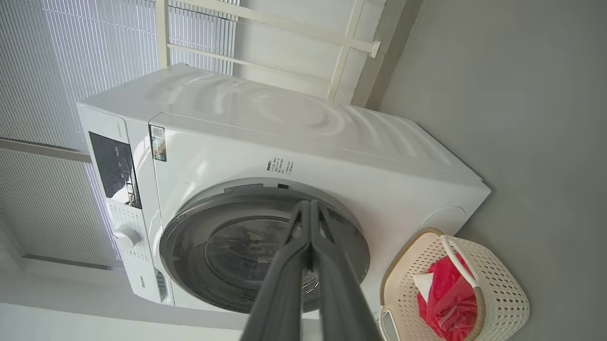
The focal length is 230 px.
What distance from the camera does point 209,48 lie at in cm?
112.5

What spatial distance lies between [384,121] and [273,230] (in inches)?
17.79

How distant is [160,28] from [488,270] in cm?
141.5

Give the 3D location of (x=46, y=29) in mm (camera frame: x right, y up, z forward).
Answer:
(-1230, 685, 1040)

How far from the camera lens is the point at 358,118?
0.654 meters

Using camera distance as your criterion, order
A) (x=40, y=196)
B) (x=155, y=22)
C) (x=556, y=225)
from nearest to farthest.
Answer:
(x=556, y=225), (x=155, y=22), (x=40, y=196)

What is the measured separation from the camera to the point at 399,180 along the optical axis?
0.448m

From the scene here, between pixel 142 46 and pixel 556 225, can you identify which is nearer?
pixel 556 225

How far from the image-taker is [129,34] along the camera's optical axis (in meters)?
1.082

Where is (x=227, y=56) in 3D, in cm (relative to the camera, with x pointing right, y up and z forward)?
(-35.8, 56.7, 114.0)

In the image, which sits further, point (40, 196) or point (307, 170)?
point (40, 196)

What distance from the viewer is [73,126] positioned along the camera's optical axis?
130.1cm

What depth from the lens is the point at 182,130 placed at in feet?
1.290

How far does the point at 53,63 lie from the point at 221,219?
144.5cm

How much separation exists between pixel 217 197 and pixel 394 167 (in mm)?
334

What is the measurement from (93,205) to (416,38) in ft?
7.050

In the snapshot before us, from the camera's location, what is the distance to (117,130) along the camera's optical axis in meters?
0.407

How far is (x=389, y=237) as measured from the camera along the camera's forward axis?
1.746 ft

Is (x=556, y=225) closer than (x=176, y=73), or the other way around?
(x=556, y=225)

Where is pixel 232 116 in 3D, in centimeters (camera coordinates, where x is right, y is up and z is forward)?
(-13.9, 11.1, 47.7)

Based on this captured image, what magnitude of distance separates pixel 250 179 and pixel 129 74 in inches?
47.02

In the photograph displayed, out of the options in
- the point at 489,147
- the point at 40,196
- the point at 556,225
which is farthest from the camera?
the point at 40,196

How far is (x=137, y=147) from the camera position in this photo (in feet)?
1.362
